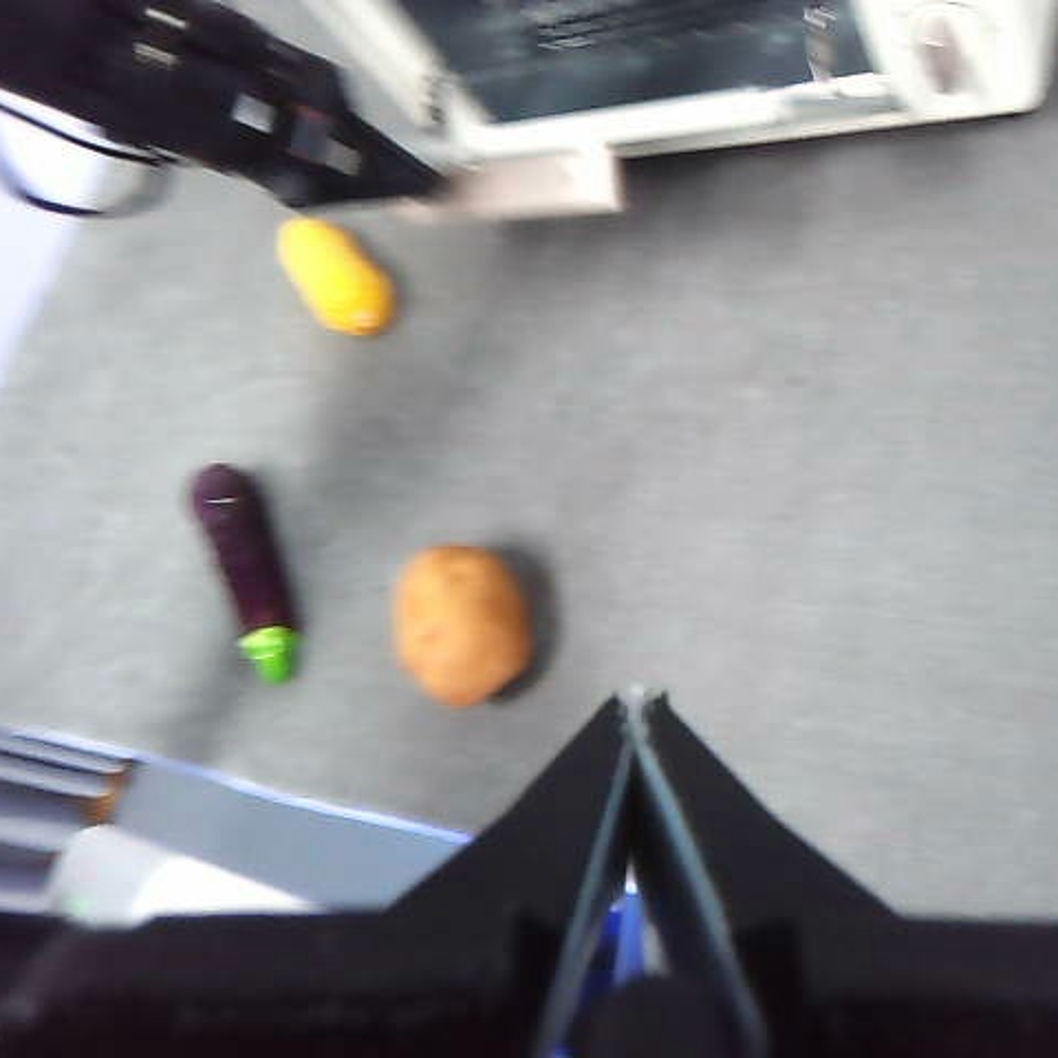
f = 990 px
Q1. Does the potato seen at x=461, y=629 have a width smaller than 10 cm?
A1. Yes.

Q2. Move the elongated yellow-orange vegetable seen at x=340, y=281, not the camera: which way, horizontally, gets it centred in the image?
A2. Right.

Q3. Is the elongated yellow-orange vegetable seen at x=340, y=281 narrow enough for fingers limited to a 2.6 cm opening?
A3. No.

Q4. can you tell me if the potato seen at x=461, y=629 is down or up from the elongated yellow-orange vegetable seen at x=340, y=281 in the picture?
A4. Down.

